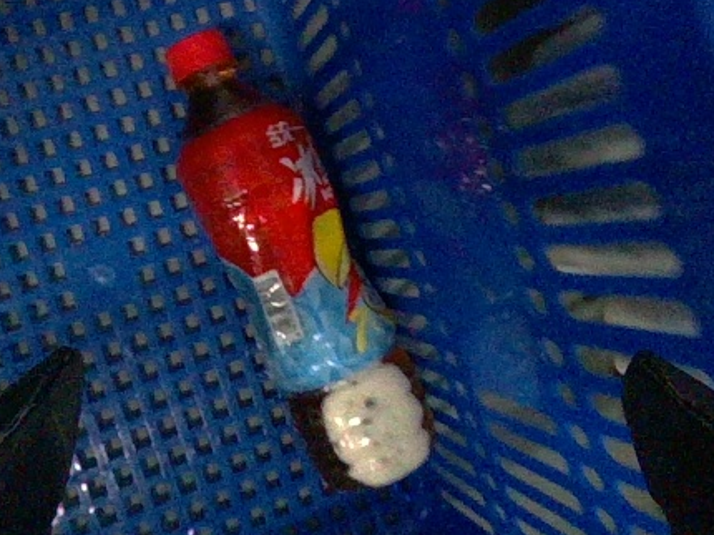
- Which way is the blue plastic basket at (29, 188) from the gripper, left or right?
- Left.
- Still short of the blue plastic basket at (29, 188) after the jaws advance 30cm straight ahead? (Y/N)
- N.
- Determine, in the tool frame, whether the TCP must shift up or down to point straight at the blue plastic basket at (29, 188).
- Down.
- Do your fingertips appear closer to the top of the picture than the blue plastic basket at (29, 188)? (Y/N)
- N.
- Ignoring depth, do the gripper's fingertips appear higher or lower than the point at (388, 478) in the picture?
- Higher.
